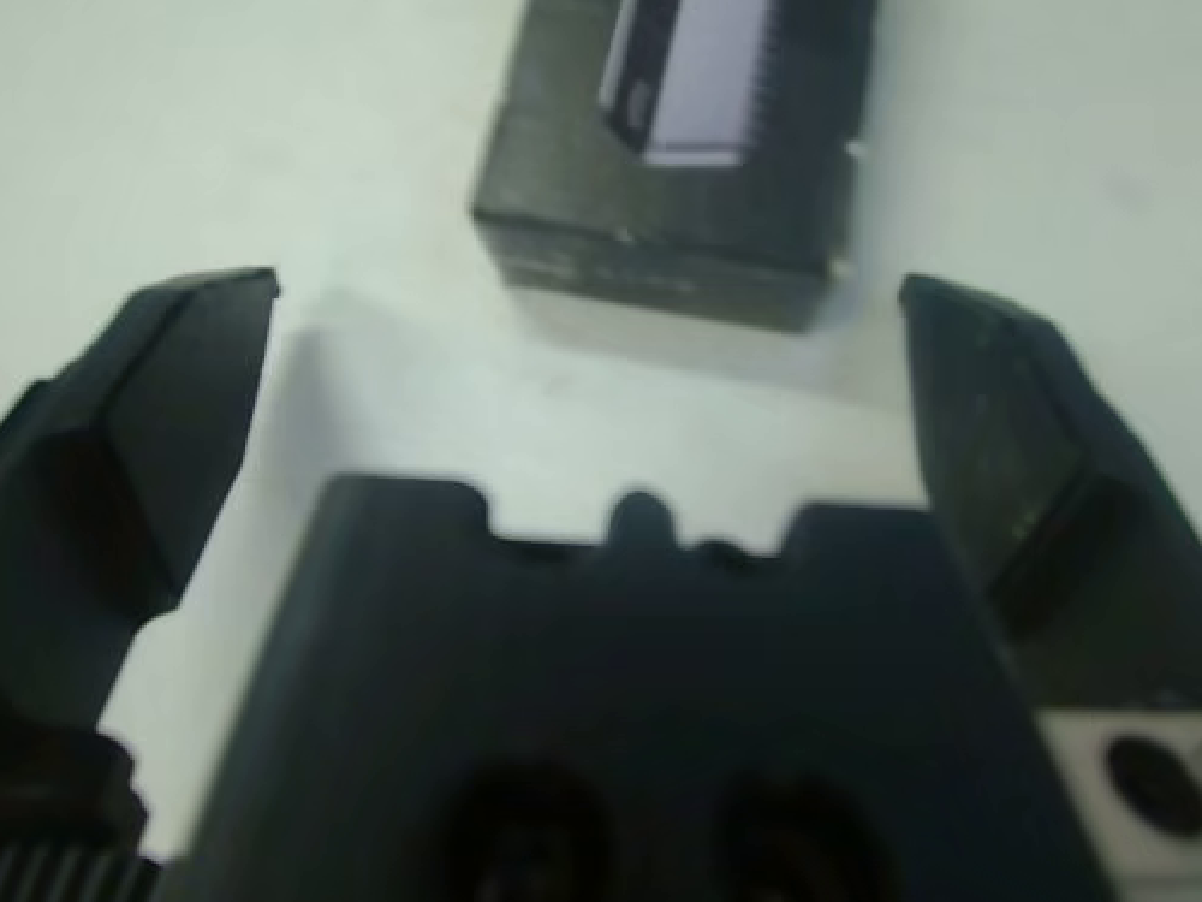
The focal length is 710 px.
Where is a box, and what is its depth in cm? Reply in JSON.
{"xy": [592, 205], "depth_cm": 11.1}
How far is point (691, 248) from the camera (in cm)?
10.8
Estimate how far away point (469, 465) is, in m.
0.120
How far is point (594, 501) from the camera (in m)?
0.115
